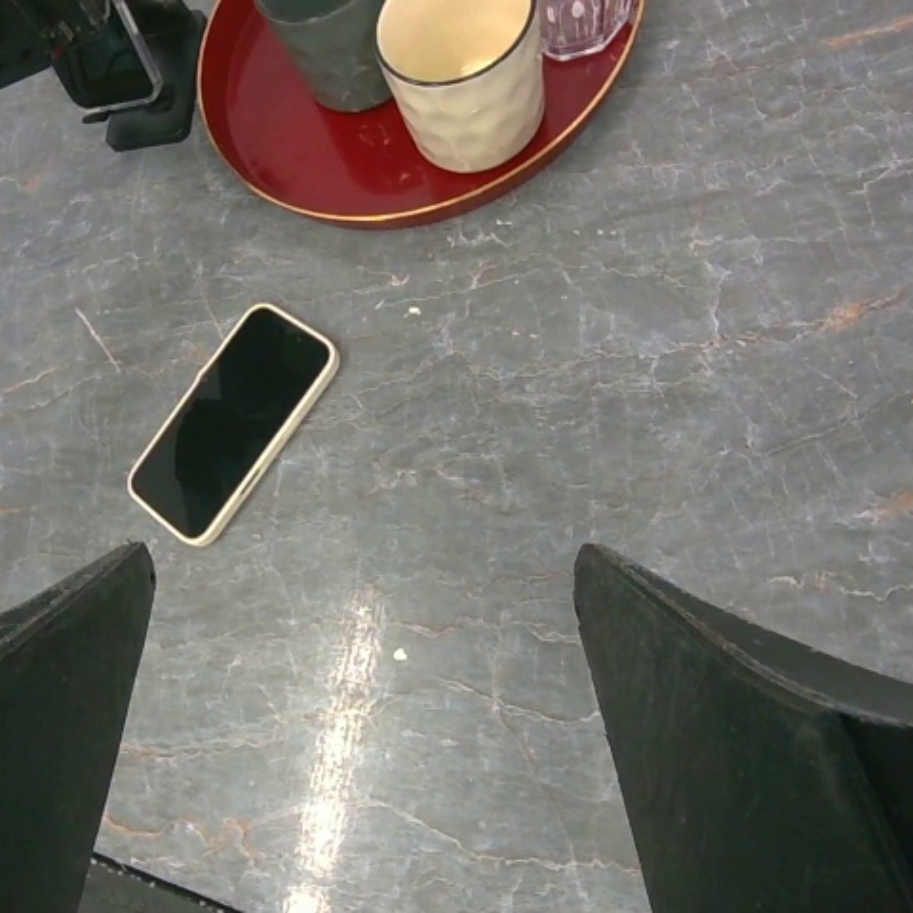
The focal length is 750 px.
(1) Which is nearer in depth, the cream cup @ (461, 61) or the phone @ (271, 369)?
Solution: the cream cup
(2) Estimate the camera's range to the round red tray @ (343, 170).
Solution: about 49.2 cm
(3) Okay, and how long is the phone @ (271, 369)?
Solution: about 15.0 cm
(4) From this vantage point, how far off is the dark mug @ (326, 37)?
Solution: about 43.1 cm
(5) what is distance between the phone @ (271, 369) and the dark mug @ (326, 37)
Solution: about 19.7 cm
